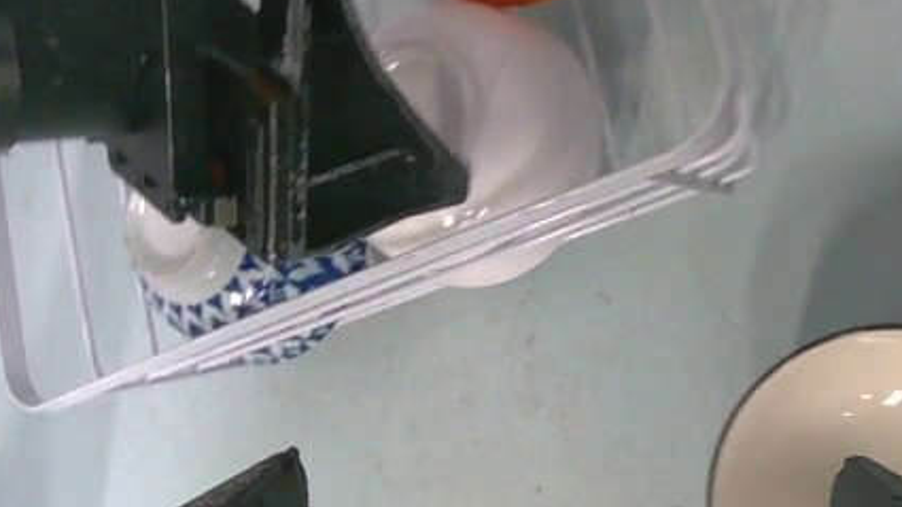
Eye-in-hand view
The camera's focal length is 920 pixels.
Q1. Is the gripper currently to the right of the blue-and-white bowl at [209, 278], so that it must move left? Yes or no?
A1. Yes.

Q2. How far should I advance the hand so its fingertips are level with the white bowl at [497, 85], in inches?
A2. The approach-axis offset between the TCP and the white bowl at [497, 85] is 7.8 in.

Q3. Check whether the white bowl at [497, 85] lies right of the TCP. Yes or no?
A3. No.

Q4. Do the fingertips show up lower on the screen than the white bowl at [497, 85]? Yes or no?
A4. Yes.

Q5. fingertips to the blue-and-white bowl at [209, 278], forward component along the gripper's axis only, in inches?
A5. Moving straight along its axis, the tool tip reaches the level of the blue-and-white bowl at [209, 278] after 7.1 in.

